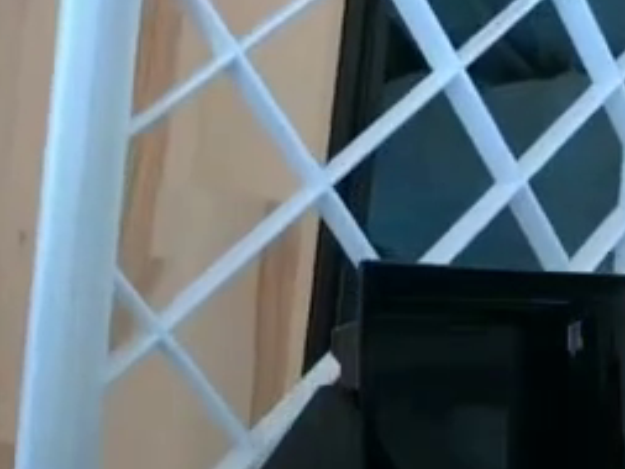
Prompt: Less than 4.8 cm from the camera: is that where pixel (87, 277) is?
A: Yes B: No
Response: B

Prompt: Quick one: depth of the square plate located at (490, 393)?
A: 19 cm B: 31 cm C: 7 cm D: 12 cm
Response: D

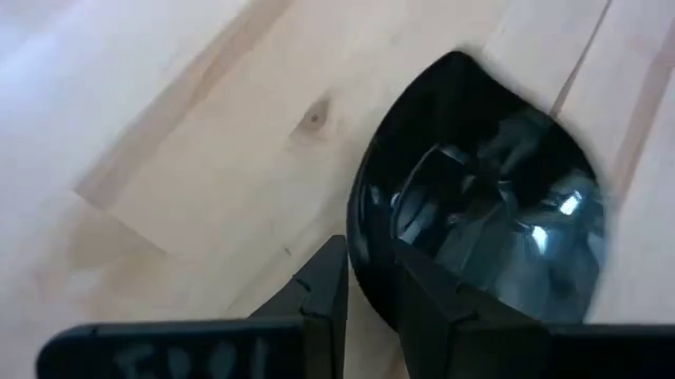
Prompt: Less than 5 cm from the camera: is that where the plate located at (480, 205) is?
A: No B: Yes
Response: A

Prompt: Quick one: depth of pixel (73, 118)?
A: 11 cm B: 5 cm C: 2 cm
Response: A

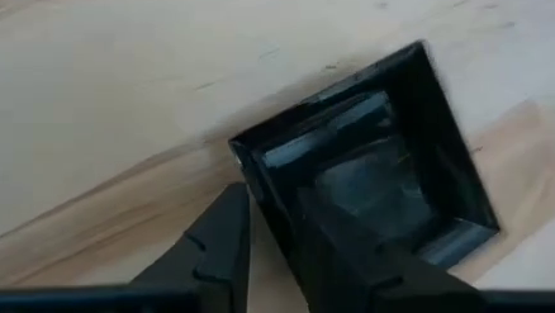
Prompt: Less than 20 cm from the camera: is that where the small square plate located at (375, 159) is?
A: No B: Yes
Response: B

Prompt: Quick one: depth of pixel (146, 75)?
A: 18 cm B: 30 cm C: 10 cm
Response: C

